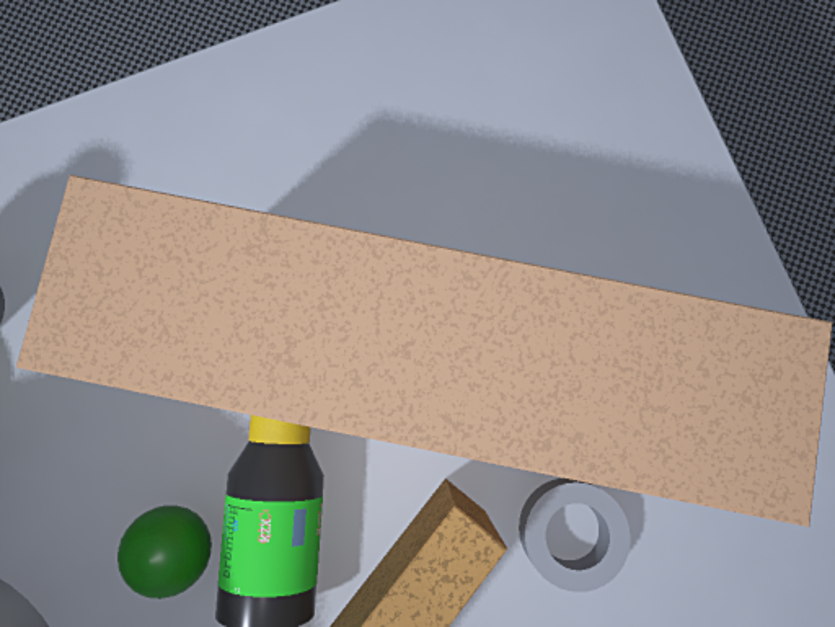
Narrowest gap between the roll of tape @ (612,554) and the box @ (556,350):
1.1 cm
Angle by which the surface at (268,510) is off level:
6 deg
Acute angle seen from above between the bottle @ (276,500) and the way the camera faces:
2 deg
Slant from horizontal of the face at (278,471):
32 deg
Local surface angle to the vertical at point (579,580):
90 deg
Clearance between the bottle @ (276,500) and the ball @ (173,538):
0.7 cm
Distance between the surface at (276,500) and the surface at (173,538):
5.3 cm
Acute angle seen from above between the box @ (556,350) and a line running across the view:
11 deg
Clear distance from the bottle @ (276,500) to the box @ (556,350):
0.4 cm
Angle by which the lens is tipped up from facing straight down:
7 deg
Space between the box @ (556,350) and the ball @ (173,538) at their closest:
6.1 cm
